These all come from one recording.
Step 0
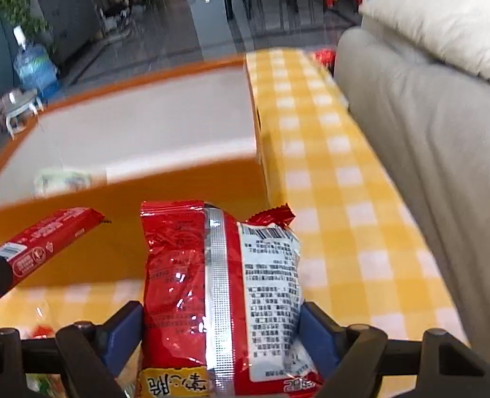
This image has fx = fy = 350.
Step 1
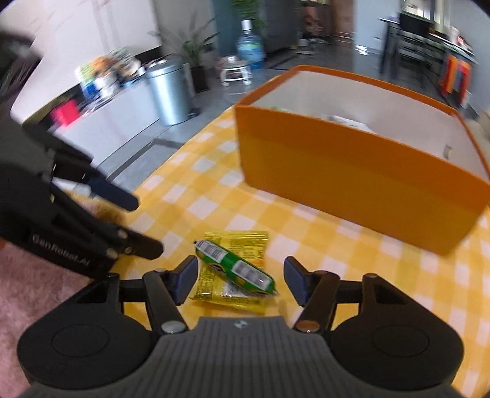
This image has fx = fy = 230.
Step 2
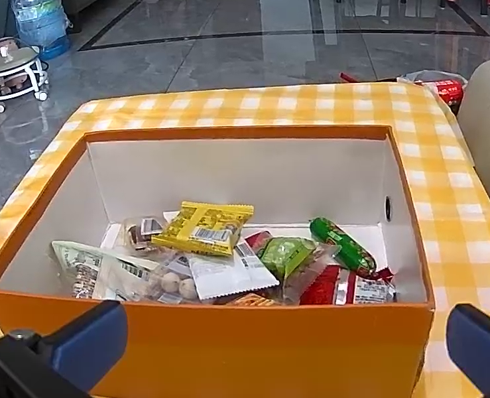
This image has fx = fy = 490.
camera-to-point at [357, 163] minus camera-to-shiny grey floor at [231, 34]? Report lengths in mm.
approximately -1864 mm
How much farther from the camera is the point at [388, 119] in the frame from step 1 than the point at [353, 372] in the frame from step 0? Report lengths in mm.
236 mm
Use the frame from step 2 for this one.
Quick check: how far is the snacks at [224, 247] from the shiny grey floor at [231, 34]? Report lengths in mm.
approximately 2088 mm
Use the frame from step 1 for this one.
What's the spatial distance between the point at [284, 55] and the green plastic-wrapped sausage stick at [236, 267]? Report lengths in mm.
approximately 3142 mm
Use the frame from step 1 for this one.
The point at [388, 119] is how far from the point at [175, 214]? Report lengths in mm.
approximately 363 mm
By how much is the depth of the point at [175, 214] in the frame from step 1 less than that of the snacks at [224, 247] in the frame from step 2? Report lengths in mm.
109 mm
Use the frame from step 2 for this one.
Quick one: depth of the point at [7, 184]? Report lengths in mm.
approximately 1382 mm
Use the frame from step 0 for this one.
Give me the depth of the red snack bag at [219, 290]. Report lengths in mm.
approximately 128 mm
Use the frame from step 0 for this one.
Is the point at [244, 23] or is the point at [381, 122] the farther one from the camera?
the point at [244, 23]
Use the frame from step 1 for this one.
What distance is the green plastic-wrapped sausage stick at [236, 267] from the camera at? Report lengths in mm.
approximately 187 mm
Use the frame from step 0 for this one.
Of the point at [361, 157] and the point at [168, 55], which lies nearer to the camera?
the point at [361, 157]
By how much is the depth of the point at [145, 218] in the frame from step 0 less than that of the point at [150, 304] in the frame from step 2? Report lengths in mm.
115 mm
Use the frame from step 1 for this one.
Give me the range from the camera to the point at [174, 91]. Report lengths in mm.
approximately 1199 mm
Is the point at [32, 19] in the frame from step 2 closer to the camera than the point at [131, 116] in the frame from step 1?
nope
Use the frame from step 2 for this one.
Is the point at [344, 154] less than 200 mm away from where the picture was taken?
nope
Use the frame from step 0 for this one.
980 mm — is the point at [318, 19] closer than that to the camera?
nope
